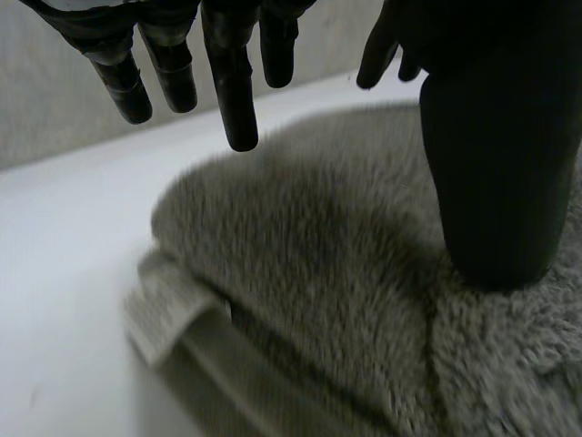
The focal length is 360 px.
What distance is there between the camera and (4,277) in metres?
0.442

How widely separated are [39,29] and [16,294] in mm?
383

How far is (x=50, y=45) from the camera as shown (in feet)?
1.706

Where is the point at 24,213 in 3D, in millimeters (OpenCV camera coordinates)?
(-427, -13, 564)

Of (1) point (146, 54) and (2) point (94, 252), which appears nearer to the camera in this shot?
(2) point (94, 252)

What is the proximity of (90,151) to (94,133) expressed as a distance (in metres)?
0.030

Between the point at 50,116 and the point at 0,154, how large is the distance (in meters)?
0.090

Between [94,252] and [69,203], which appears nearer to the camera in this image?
[94,252]

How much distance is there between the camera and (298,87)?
71.6 centimetres

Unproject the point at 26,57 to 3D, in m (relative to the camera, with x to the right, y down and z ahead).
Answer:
(-0.384, -0.237, 0.513)

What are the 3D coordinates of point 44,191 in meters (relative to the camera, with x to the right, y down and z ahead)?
(-0.398, -0.048, 0.569)

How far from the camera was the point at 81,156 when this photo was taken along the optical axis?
0.578 meters

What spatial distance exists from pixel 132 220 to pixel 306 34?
1.564ft

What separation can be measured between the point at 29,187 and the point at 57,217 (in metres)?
0.061

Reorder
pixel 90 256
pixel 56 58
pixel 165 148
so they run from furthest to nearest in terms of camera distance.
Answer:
pixel 165 148 → pixel 56 58 → pixel 90 256

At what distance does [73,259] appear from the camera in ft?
1.431

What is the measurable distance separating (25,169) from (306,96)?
0.506 meters

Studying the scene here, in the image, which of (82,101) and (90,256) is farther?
(82,101)

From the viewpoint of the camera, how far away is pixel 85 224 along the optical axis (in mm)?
559

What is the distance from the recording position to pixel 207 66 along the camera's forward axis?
62.4cm

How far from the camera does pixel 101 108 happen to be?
0.571 meters

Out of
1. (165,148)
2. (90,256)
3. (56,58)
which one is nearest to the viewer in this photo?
(90,256)

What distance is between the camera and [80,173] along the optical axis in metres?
0.584
